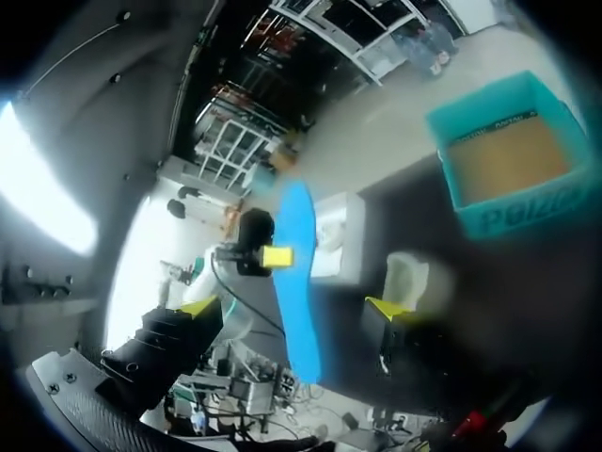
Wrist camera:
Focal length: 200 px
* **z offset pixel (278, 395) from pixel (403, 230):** 1.01 m
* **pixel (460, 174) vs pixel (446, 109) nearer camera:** pixel (446, 109)
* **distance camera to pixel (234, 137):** 3.47 m
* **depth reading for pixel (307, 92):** 3.16 m
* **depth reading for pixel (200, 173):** 4.45 m
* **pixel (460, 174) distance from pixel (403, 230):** 0.23 m
